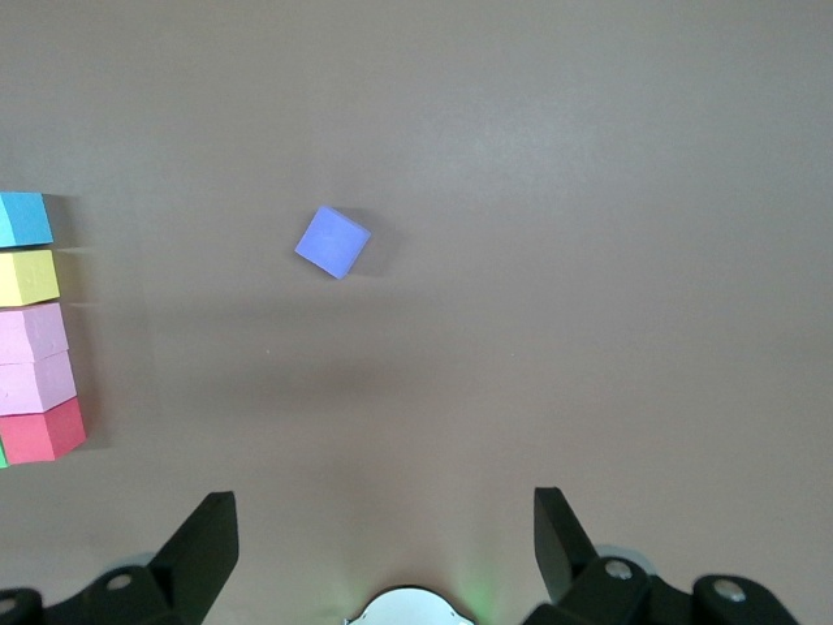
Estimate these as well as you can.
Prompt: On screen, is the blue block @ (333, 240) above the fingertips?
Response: yes

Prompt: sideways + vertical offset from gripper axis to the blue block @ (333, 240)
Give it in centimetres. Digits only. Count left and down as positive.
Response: (8.0, -9.5)

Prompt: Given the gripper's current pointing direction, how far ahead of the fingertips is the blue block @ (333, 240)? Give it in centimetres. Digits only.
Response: 40.7

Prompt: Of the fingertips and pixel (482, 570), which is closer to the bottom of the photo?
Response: pixel (482, 570)

